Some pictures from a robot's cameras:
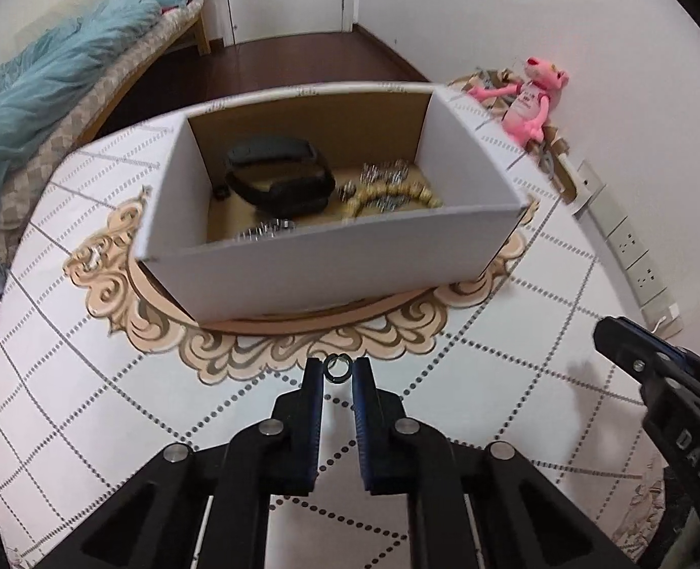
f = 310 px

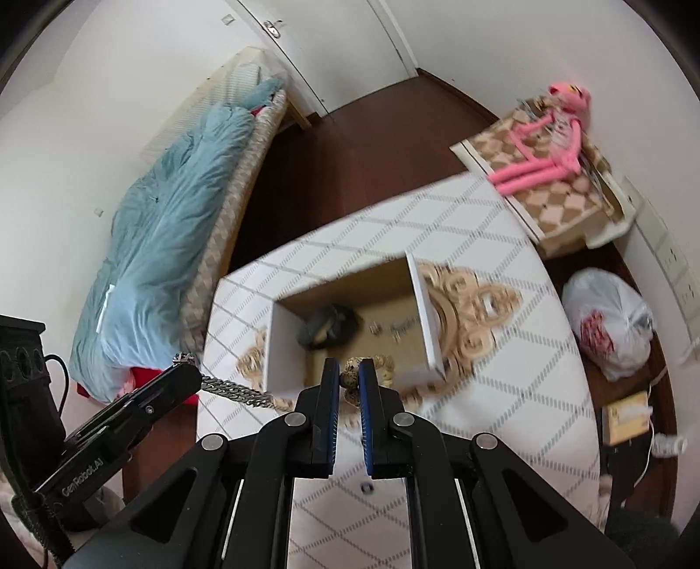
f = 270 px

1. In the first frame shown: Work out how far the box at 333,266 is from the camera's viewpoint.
14.2 centimeters
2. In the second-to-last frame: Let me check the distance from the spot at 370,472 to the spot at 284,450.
2.2 centimeters
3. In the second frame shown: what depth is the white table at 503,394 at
22.3 centimeters
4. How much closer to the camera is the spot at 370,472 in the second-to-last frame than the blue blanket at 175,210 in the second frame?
61.4 centimeters
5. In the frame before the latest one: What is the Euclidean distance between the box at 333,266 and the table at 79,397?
18.8 centimeters
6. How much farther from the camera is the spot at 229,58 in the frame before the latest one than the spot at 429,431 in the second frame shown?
139.2 centimeters
